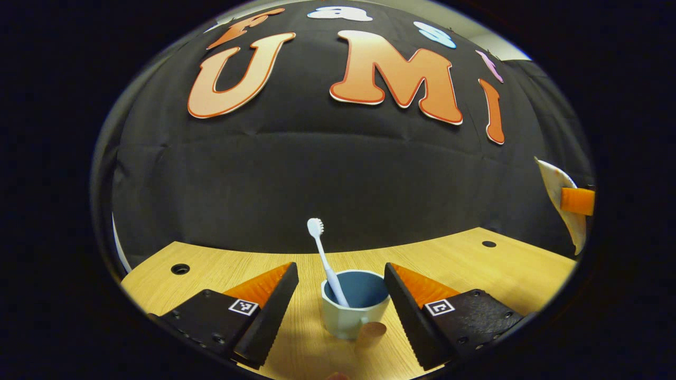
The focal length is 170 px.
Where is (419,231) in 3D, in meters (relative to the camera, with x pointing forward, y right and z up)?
(0.433, 0.230, -0.120)

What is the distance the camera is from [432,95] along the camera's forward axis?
32.1cm

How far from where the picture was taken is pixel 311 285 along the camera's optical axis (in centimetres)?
26.9

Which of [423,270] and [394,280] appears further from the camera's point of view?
[423,270]

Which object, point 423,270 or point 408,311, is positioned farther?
point 423,270

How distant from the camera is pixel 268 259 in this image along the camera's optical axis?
1.127 ft

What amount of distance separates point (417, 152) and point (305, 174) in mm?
270

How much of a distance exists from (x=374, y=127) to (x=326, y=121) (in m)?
0.104

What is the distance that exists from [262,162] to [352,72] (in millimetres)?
306

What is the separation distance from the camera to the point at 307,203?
0.357 meters

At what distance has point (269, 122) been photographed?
0.301m

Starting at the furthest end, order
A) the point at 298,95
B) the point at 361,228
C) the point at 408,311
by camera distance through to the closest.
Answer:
1. the point at 361,228
2. the point at 298,95
3. the point at 408,311

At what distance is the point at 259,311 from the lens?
65mm

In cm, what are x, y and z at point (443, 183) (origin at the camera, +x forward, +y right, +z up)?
(41.3, 29.7, 3.5)

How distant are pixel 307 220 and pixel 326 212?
0.161 ft

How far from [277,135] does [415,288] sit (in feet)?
1.166

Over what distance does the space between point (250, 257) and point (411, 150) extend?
48.4 centimetres

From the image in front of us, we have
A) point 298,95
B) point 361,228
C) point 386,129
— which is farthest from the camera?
point 361,228

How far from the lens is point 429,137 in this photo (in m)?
0.365

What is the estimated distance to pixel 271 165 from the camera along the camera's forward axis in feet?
1.069

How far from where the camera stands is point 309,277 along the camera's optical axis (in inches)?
11.58

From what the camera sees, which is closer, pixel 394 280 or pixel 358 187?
pixel 394 280

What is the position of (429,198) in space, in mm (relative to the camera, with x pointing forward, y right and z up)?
(409, 245, -12)
